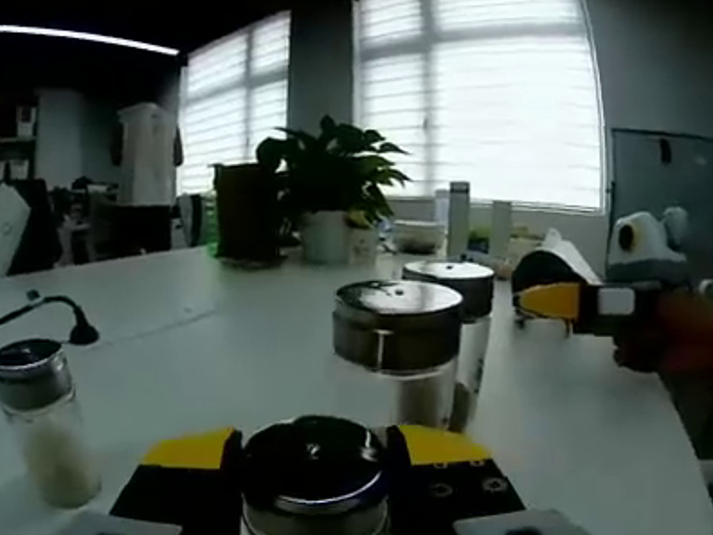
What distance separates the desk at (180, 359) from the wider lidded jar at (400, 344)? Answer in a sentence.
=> That's roughly 30.1cm.
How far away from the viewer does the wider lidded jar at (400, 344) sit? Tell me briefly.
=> Close to 13.6cm.
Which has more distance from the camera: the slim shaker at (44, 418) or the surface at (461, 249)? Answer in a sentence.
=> My answer is the surface at (461, 249).
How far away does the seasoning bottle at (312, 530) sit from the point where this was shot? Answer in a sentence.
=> Its depth is about 8.6cm.
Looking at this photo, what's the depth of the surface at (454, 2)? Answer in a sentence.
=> That's 215.0cm.
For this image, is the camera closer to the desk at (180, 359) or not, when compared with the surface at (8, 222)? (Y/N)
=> Y
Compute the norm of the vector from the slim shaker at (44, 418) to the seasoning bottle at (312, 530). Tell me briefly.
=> About 14.6cm apart.
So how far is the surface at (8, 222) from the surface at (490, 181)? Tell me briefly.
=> 245.6cm
